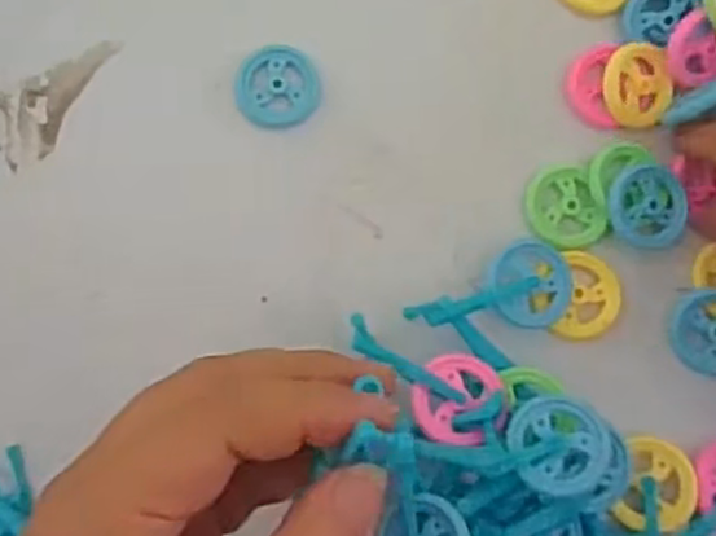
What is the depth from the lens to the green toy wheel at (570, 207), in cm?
32.6
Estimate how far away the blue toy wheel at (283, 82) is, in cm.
33.7
